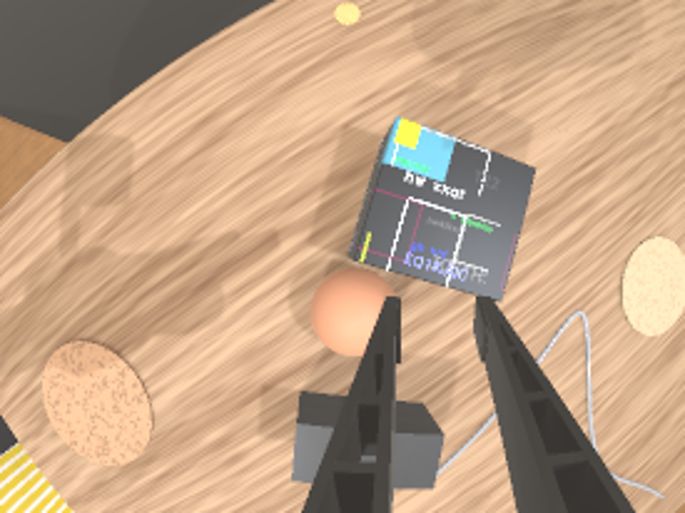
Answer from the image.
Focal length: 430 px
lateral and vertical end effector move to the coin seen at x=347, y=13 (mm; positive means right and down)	-54, -124
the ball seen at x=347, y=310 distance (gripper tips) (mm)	118
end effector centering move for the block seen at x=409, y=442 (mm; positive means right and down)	-7, 135
